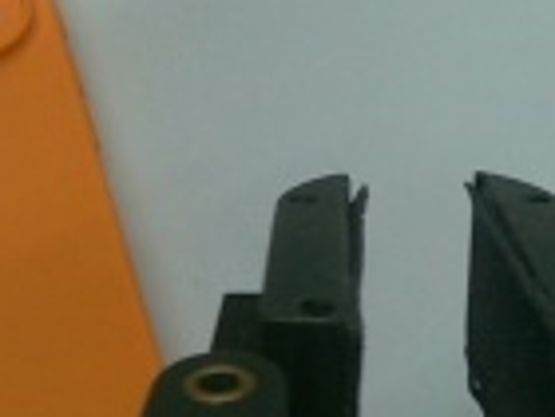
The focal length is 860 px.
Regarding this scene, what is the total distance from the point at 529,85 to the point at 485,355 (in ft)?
0.37

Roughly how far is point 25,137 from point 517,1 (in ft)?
0.39

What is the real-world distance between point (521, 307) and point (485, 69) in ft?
0.40

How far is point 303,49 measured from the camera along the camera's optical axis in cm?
19.9

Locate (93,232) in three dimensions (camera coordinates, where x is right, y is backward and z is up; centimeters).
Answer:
(-3.5, -16.6, -0.5)

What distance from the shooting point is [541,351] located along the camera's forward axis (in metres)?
0.08

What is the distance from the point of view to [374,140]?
18.7 centimetres

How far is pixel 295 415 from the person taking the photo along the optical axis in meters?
0.08

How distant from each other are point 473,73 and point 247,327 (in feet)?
0.41

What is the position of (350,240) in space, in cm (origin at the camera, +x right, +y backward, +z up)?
(0.8, -9.6, -0.4)

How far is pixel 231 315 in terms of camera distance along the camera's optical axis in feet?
0.30

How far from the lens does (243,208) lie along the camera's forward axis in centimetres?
17.9

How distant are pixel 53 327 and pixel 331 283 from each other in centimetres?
8.8

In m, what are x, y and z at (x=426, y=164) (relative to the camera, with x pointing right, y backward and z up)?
(0.032, -0.184, 0.009)

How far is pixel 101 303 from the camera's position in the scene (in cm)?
15.9

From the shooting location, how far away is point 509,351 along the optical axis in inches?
3.48

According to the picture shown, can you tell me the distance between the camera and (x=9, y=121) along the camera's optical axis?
6.98 inches

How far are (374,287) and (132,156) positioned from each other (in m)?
0.06
